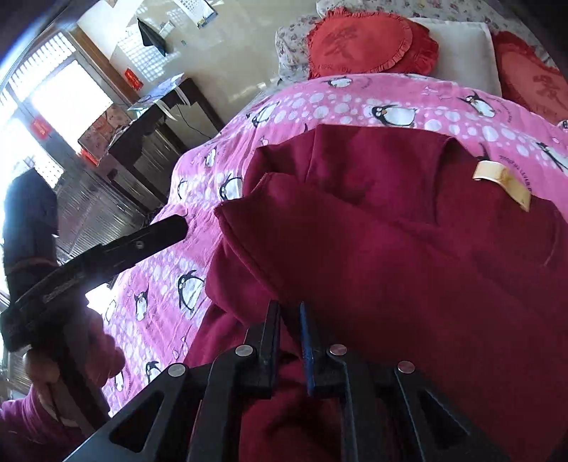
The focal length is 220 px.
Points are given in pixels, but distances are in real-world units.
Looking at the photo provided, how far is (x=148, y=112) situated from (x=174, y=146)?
3.329 feet

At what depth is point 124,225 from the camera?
1.85m

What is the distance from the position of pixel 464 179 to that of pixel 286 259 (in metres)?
0.14

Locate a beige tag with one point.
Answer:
[504, 183]

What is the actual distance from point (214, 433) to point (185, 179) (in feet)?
1.47

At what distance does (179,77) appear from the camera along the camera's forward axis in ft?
3.55

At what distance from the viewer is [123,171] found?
107.7cm

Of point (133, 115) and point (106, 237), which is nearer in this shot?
point (133, 115)

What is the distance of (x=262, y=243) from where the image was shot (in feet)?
0.48

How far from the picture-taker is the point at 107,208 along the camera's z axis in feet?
5.39

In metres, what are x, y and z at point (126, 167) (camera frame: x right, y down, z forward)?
(-0.994, -0.531, 1.026)

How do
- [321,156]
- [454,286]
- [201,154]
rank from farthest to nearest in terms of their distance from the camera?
[201,154] > [321,156] > [454,286]

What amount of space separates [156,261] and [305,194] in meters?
0.27

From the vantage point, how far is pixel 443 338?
0.09m

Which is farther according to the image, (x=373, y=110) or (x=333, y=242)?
(x=373, y=110)

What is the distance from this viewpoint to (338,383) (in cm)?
6.3

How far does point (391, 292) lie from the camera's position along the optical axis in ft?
0.38

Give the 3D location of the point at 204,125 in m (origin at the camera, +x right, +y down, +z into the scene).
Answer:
(-0.701, -1.095, 1.582)
